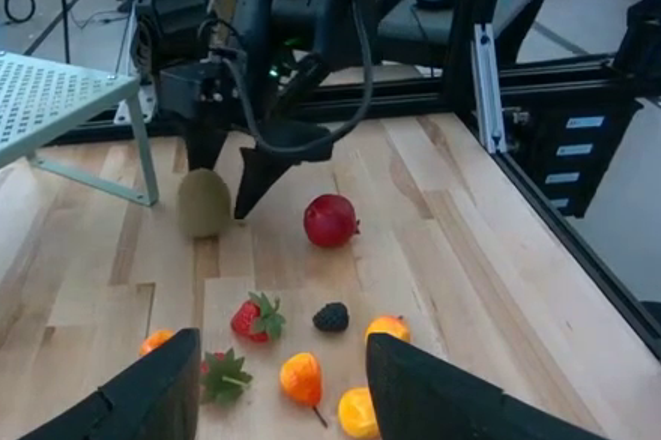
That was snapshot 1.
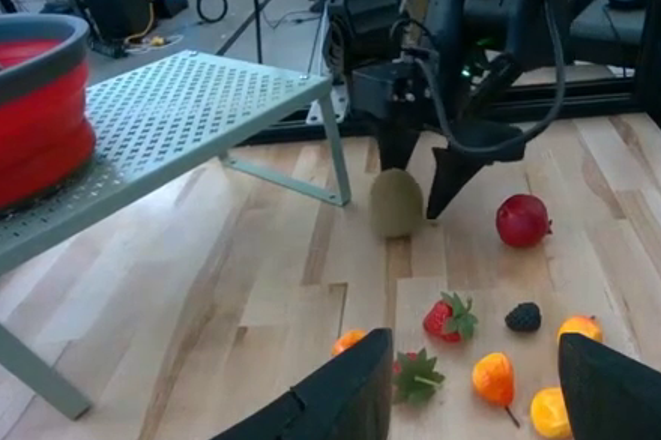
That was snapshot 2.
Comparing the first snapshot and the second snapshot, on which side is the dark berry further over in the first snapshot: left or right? Left.
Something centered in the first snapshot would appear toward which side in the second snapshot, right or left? Right.
